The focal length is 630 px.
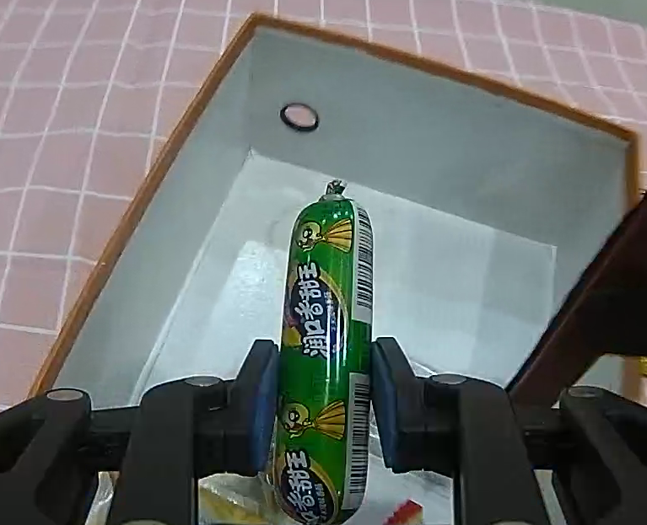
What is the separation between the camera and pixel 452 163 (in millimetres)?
355

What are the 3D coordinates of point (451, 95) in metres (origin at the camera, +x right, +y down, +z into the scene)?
(0.066, -0.085, 0.312)

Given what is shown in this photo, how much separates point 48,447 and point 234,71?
0.258 metres

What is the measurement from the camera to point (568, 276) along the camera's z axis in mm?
354

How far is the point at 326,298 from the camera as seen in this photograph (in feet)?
0.477

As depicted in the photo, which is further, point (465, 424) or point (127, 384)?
point (127, 384)

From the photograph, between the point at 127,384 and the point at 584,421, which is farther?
the point at 127,384

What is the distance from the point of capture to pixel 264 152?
392mm

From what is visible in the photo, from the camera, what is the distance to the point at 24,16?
44.7 cm

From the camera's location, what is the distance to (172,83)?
42.3 cm

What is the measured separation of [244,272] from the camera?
357 mm

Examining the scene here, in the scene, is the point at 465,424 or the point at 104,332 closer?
the point at 465,424

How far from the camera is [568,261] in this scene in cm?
36.0

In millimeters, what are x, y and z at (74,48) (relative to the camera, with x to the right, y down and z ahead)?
(-189, -159, 431)

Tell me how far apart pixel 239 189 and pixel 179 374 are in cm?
12.3

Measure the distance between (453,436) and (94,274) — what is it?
6.31 inches

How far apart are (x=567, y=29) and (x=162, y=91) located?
36.0 cm
